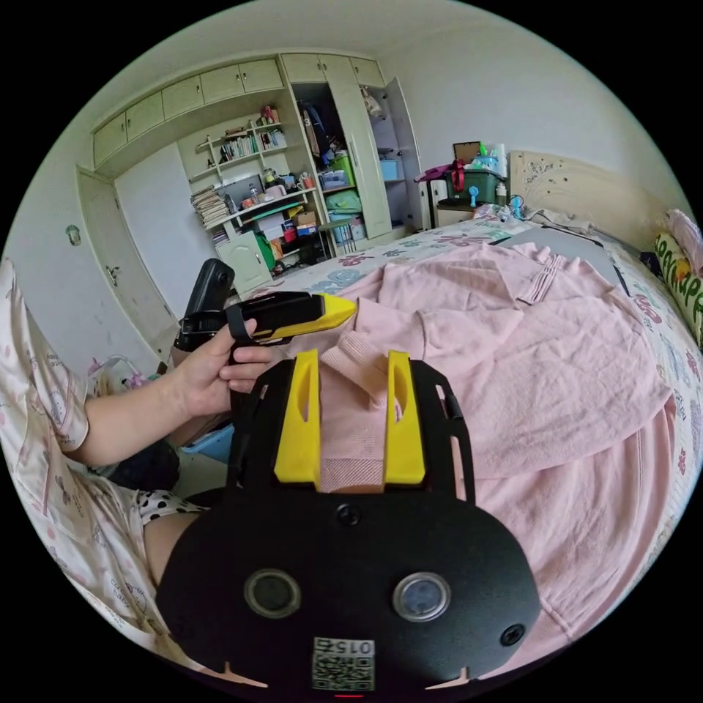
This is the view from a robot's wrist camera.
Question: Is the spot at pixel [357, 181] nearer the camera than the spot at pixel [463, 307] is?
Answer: No

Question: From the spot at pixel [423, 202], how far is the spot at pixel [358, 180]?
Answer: 1.21 m

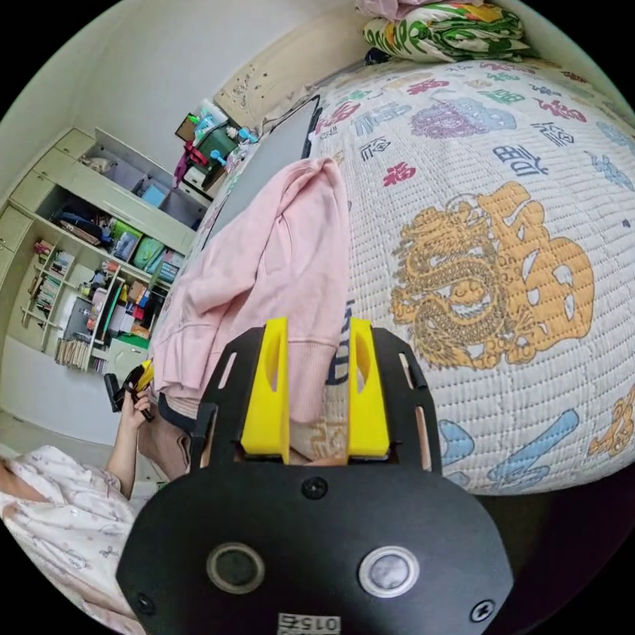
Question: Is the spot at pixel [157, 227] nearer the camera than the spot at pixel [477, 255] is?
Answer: No

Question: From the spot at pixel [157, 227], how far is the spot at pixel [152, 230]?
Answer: 0.12 m

